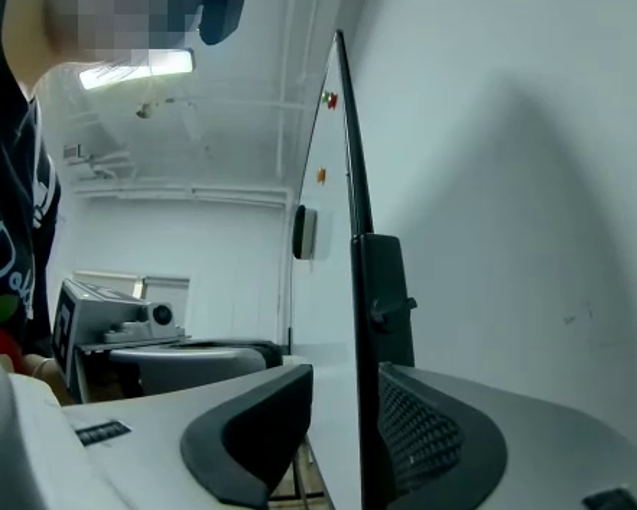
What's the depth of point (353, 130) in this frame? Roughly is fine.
19 cm.
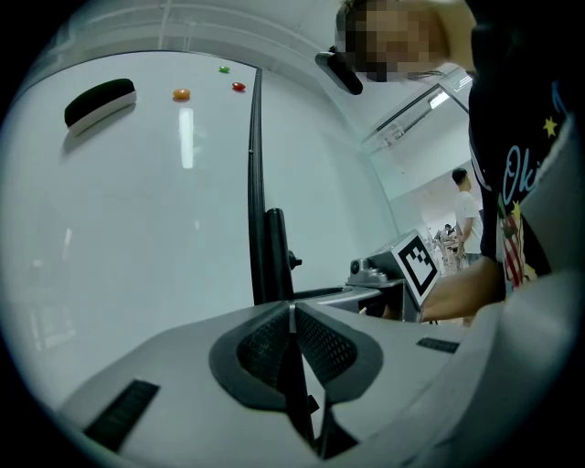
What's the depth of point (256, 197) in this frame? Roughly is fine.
17 cm.
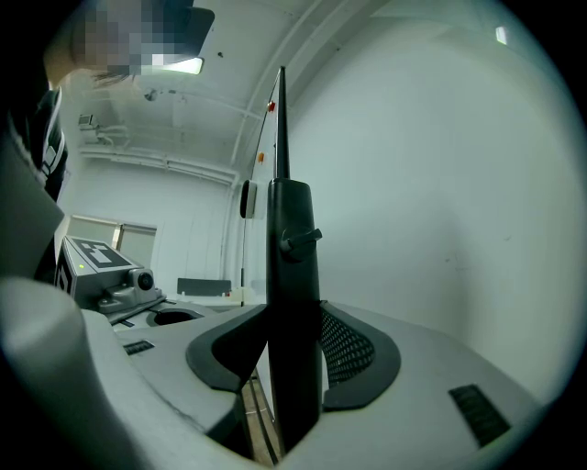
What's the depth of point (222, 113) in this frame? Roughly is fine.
148 cm.
